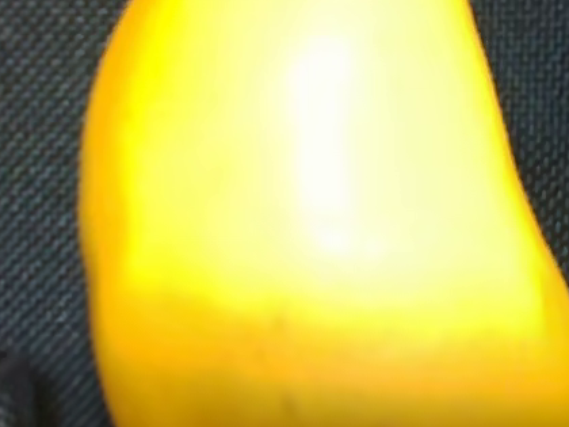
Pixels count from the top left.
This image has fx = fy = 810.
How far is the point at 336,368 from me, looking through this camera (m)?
Looks like 0.085 m.

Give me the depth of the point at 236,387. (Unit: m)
The point at 236,387 sits about 0.087 m away.

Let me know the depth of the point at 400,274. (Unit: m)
It's roughly 0.086 m from the lens.

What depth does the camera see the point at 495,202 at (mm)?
That's 91 mm.

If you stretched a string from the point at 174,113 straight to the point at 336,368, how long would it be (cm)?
About 3.4 cm, straight-line.

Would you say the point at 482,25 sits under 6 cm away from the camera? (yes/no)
No

